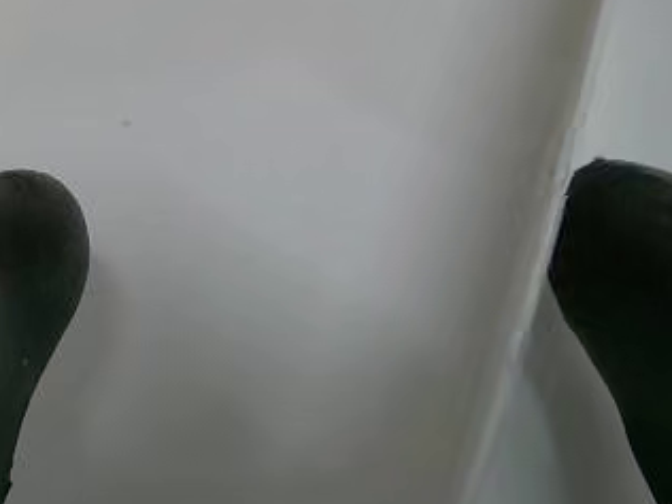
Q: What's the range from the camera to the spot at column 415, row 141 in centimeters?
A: Looks like 12.8 cm.
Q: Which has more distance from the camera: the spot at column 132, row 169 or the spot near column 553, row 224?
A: The spot at column 132, row 169 is the farther one.
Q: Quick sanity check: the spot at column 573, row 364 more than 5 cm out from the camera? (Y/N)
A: Y.
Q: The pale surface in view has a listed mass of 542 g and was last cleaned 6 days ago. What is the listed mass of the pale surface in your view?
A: The pale surface has a listed mass of 542 g.
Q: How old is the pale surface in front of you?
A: I can't tell its age from the photo.
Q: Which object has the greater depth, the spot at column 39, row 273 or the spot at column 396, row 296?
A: The spot at column 396, row 296.
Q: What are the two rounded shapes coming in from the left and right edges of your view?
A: My gripper's fingers
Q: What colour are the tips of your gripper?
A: Black
